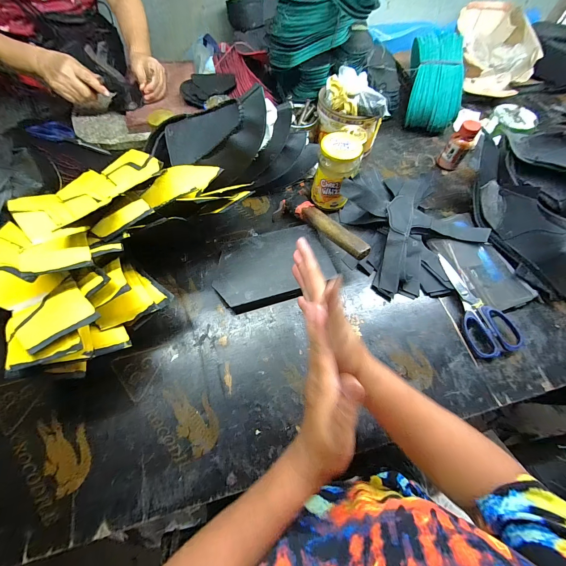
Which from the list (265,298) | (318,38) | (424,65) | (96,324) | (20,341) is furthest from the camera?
(424,65)

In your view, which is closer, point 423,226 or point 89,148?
point 423,226

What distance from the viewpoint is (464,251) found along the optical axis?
512 millimetres

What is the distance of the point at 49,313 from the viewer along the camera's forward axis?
13.03 inches

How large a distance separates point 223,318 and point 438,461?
0.34 m

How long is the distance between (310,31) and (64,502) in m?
0.87

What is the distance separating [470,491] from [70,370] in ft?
1.61

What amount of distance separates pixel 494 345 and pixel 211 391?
459 millimetres

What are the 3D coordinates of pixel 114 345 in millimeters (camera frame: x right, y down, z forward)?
(-231, 86, 365)

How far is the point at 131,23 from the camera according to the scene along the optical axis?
0.67 metres

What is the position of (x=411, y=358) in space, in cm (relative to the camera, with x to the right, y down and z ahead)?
(20.8, 12.2, 43.1)

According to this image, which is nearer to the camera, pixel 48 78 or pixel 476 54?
pixel 48 78

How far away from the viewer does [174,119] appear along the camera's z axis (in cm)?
50.3

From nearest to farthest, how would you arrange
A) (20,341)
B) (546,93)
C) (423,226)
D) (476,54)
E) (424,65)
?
(20,341) → (423,226) → (424,65) → (476,54) → (546,93)

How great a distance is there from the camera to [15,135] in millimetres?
578

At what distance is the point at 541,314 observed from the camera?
474 mm

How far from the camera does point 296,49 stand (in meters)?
0.55

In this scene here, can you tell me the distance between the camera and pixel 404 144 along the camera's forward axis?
2.249 feet

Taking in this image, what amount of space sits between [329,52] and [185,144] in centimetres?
40.1

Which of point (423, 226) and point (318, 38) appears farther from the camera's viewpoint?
point (318, 38)

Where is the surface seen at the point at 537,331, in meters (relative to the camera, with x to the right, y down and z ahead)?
(0.433, 0.083, 0.455)

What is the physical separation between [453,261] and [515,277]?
11.2cm

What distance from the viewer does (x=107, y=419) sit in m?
0.38
